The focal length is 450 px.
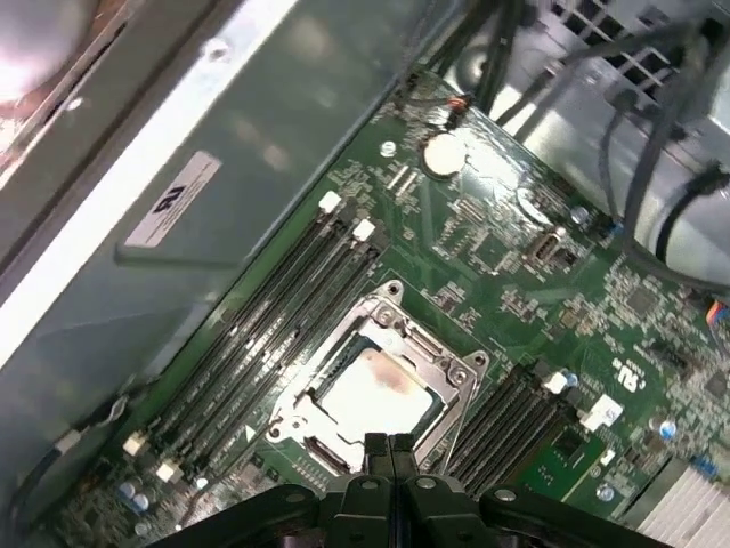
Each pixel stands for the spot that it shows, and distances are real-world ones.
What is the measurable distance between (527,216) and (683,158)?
0.10m

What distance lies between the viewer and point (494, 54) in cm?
23.1

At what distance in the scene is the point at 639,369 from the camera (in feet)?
0.74

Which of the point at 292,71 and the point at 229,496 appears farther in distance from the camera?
the point at 229,496

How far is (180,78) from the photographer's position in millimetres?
77

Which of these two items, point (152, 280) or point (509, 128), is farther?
point (509, 128)

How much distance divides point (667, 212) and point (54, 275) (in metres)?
0.27

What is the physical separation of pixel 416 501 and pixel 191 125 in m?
0.09

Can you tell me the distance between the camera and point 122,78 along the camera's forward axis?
7.6 cm

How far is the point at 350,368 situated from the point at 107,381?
0.343 ft

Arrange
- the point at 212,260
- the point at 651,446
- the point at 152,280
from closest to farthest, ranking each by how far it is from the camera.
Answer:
the point at 152,280
the point at 212,260
the point at 651,446

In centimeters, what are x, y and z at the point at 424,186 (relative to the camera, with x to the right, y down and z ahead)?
(3.1, -4.6, 22.5)

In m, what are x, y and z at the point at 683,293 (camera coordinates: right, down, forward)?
(0.161, 0.007, 0.224)

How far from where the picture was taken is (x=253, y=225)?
0.633ft

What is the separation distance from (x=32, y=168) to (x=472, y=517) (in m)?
0.11

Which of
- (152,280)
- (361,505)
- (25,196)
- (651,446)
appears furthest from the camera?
(651,446)

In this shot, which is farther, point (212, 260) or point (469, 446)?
point (469, 446)

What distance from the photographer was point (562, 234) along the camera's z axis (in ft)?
0.70

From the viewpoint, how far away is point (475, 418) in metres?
0.22

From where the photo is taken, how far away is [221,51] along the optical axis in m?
0.08

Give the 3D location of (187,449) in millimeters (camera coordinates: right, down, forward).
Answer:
(-87, 84, 223)

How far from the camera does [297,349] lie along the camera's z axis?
0.23m
